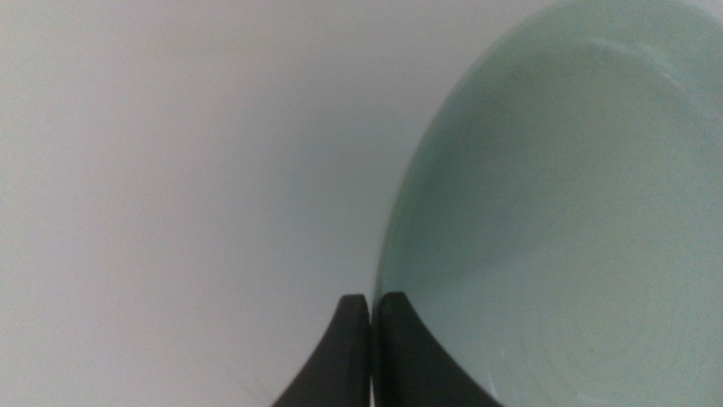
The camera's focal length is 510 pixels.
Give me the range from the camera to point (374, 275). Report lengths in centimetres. It's about 26.4 cm away.
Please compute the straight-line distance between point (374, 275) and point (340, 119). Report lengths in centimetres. About 8.5 cm.
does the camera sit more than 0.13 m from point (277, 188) yes
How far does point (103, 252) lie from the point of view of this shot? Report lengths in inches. Close to 9.2 in.
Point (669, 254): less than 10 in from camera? yes
